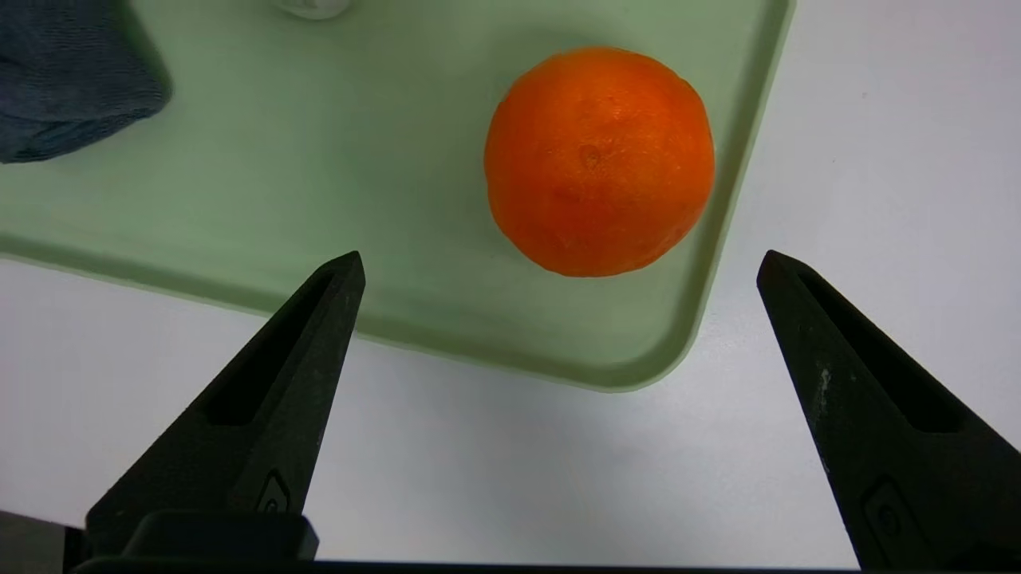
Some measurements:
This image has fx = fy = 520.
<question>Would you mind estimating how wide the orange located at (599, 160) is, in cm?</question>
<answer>Roughly 6.8 centimeters</answer>
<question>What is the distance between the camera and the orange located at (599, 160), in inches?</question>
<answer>Roughly 5.5 inches</answer>
